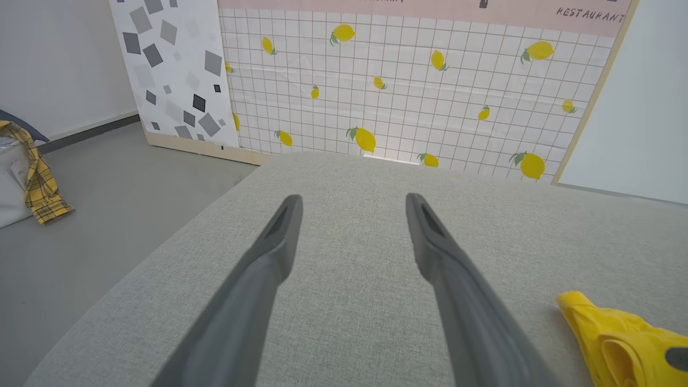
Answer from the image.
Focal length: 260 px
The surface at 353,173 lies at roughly 42.9 centimeters from the camera.
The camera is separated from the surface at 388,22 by 79.4 centimeters.
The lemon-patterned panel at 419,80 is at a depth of 84.9 centimeters.
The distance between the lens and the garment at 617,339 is 15.6 centimeters.
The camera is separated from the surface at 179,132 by 120.7 centimeters.
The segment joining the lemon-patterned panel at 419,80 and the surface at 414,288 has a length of 77.0 centimeters.
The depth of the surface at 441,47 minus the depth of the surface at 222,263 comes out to 52.6 centimeters.
